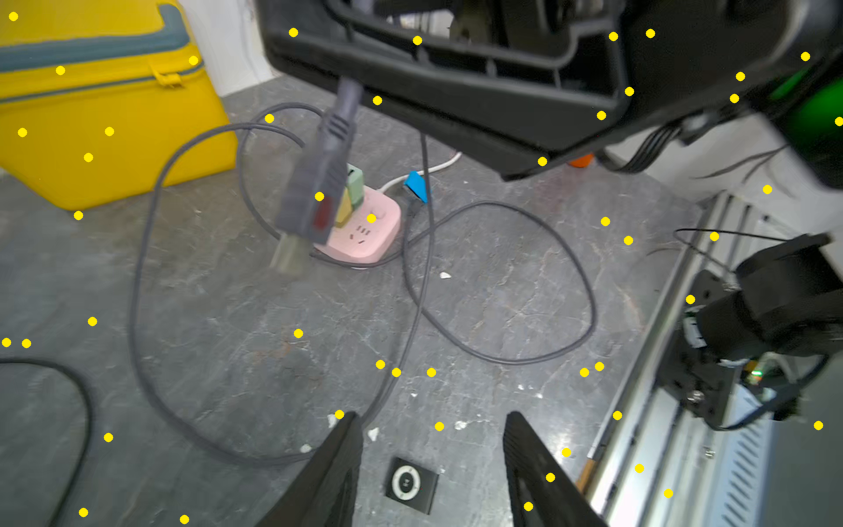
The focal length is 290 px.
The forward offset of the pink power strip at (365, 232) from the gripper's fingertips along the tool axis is 10.6 inches.
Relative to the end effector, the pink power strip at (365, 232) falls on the left.
